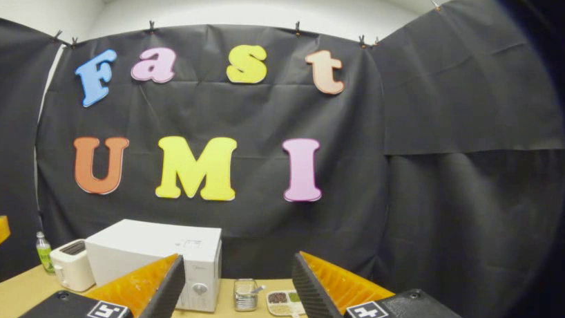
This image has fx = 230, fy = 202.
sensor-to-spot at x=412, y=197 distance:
84 centimeters
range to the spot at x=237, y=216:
89 centimeters
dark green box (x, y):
dark green box not visible
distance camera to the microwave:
55 centimeters
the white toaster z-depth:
35 centimeters
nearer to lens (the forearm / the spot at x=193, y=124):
not visible
